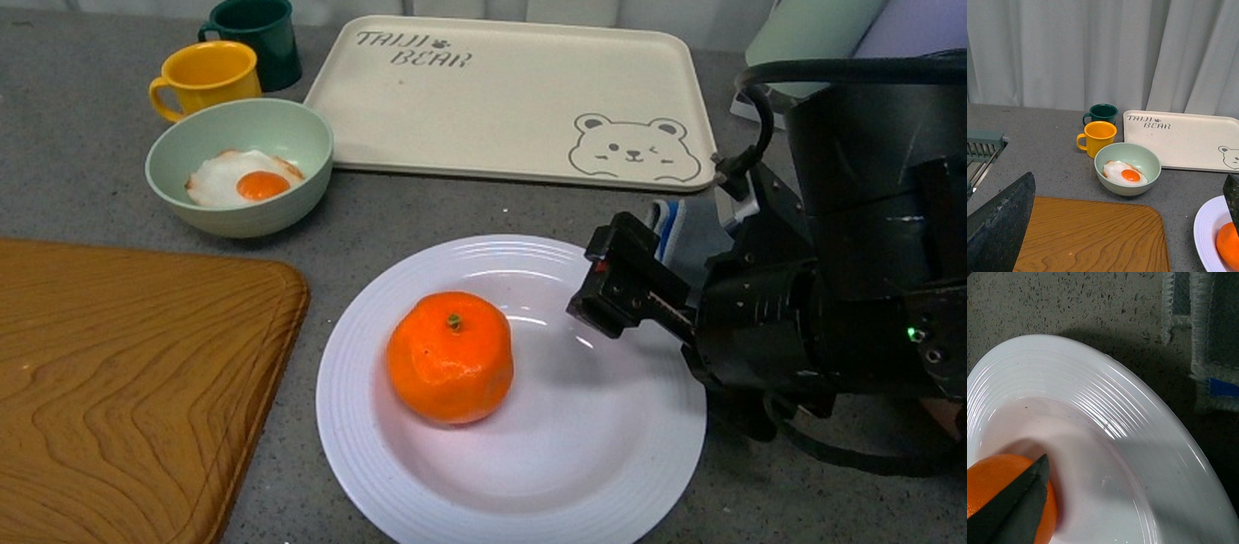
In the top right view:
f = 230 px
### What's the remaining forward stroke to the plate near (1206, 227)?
16.5 centimeters

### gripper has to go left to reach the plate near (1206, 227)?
no

